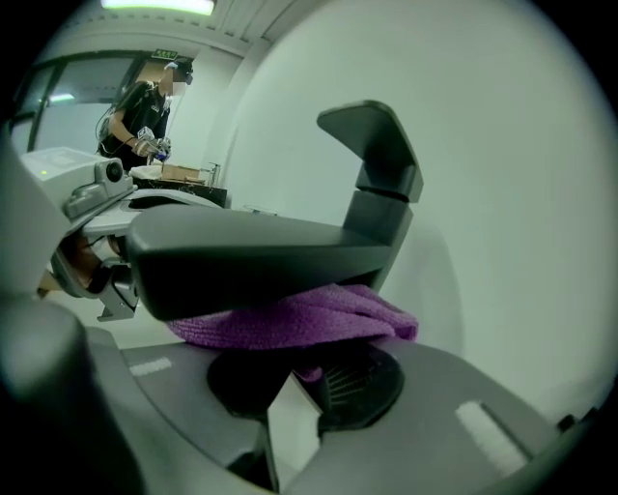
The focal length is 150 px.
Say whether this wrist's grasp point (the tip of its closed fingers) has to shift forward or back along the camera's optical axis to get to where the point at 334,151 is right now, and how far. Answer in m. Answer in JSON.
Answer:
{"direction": "forward", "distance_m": 0.103}

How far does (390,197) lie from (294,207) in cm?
22.2

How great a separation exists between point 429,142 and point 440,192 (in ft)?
0.20

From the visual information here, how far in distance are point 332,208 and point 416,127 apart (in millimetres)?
154

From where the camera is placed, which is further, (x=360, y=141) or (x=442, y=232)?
(x=442, y=232)

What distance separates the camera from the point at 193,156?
120.4cm

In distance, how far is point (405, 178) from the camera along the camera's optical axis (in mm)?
71

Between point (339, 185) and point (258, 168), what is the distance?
354 millimetres

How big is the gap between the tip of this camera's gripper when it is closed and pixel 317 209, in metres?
0.17

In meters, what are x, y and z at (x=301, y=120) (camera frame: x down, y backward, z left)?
(-0.295, -0.278, 0.020)

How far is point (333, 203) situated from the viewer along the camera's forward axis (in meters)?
0.21

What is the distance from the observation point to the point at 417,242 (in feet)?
0.42

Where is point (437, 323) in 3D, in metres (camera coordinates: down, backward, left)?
(0.075, -0.106, -0.125)

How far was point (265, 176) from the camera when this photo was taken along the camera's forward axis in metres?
0.39

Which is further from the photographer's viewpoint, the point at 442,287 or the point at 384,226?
the point at 442,287

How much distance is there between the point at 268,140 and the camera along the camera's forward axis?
395mm

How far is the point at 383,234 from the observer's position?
86 millimetres

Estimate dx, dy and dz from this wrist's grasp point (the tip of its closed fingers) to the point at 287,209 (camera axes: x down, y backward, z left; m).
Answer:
(-0.132, -0.193, 0.041)

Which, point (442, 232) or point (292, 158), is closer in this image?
point (442, 232)

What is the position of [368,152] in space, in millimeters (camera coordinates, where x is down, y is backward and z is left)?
(-53, -71, -33)

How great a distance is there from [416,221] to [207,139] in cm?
198.7

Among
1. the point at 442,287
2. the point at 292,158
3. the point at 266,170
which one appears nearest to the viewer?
the point at 442,287

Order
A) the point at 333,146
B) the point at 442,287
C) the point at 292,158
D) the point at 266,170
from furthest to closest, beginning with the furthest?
the point at 266,170
the point at 292,158
the point at 333,146
the point at 442,287

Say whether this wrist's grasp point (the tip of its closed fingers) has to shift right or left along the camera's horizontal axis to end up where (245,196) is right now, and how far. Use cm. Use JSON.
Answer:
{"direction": "left", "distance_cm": 23.1}

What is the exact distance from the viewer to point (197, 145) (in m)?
1.17

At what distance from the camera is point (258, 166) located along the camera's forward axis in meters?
0.44

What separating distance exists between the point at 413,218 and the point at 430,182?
43 mm
